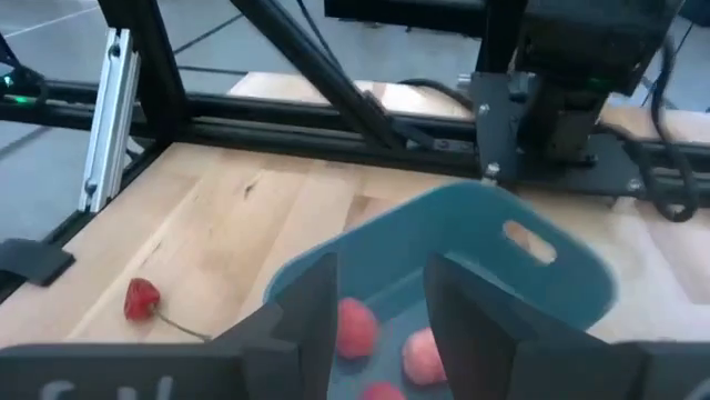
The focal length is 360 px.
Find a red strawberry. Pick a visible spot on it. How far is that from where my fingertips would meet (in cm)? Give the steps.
Where the fingertips would meet: pixel (387, 263), depth ≈ 10.9 cm
Red strawberry: pixel (141, 295), depth ≈ 21.9 cm
Forward = object depth - fingertip depth = 21.9 - 10.9 = 11.0 cm
Right of the fingertips ≈ -13.9 cm
Down from the fingertips ≈ 3.8 cm
Straight-line distance = sqrt(forward^2 + right^2 + down^2) = sqrt(11.0^2 + (-13.9)^2 + 3.8^2) = 18.1 cm
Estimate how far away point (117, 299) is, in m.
0.229
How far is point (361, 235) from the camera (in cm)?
19.5
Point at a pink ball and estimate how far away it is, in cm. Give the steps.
Pixel: (356, 340)
Edges: (355, 356), (359, 301)
Apparent size = sqrt((359 - 355)^2 + (356 - 301)^2) = 55 px
Actual size ≈ 2.9 cm
Distance = focal length * actual size / apparent size = 360 * 2.9 / 55 = 19.0 cm
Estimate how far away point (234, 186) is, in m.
0.318
